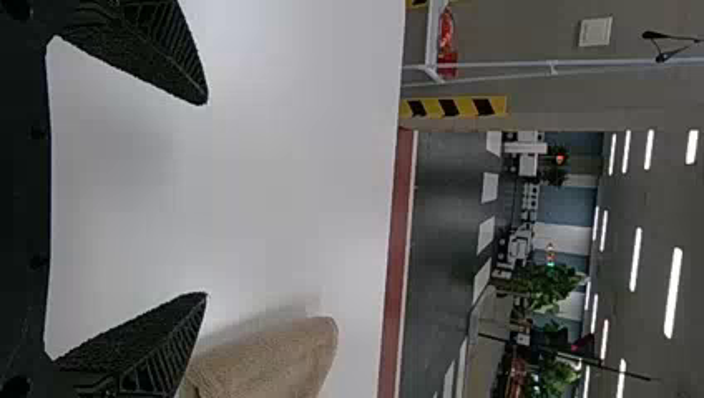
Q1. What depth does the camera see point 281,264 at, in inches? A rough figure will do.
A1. It's about 15 inches away.

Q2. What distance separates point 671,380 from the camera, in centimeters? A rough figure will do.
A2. 463 centimeters or so.

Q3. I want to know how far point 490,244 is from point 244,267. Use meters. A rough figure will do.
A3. Roughly 8.08 meters in a straight line.

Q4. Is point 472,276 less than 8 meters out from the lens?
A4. Yes

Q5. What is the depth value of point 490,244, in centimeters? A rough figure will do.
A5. It's about 774 centimeters away.

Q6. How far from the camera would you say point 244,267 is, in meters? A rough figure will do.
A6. That's 0.32 meters.

